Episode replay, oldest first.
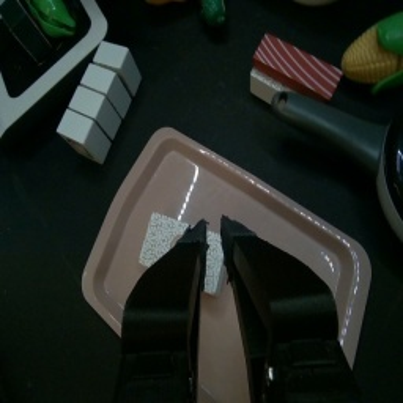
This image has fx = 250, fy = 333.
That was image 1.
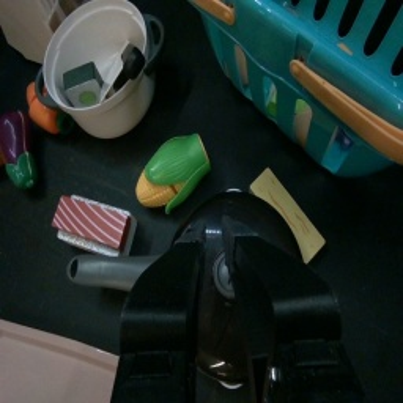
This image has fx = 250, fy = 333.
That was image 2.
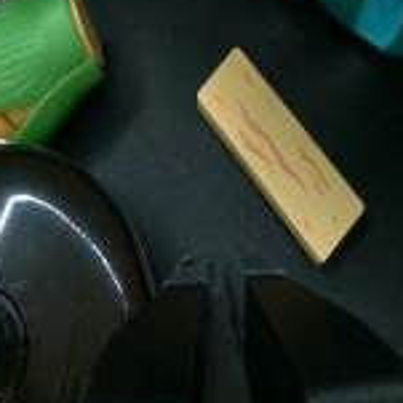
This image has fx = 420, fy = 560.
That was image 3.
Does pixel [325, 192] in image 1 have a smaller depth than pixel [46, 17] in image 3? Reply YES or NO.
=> NO
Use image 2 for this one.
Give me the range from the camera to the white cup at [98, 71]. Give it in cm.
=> 29.9
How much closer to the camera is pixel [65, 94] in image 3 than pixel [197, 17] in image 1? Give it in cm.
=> 14.2
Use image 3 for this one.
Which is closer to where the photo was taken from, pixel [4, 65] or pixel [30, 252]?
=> pixel [30, 252]
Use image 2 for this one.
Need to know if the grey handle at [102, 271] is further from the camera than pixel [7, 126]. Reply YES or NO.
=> NO
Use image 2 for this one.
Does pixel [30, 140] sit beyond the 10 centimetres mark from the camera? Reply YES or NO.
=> YES
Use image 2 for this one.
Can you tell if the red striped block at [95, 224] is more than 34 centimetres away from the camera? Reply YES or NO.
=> NO
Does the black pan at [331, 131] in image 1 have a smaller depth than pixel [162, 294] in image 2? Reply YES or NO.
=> NO
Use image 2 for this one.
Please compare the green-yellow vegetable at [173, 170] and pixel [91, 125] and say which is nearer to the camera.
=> green-yellow vegetable at [173, 170]
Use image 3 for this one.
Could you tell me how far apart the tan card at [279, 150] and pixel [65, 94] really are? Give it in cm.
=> 8.6
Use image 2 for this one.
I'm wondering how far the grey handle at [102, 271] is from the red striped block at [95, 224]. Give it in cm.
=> 3.7
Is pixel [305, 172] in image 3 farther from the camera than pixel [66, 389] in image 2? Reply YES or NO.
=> NO
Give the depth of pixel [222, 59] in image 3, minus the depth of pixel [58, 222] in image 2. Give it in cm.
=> -5.0
